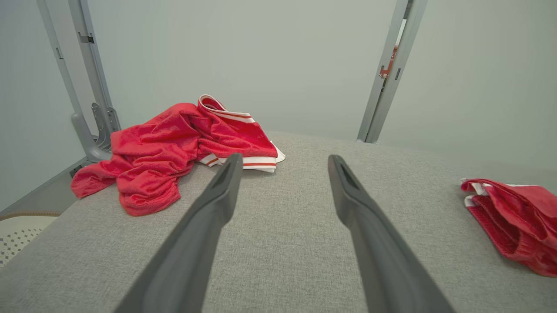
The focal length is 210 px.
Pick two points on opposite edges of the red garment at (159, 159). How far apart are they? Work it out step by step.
Real size ~ 28.0 cm
Edge pixels: (72, 191), (258, 125)
Size in the image = sqrt((258 - 72)**2 + (191 - 125)**2) = 197 px
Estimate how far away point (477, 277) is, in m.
0.21
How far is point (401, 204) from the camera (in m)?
0.29
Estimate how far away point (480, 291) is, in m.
0.20
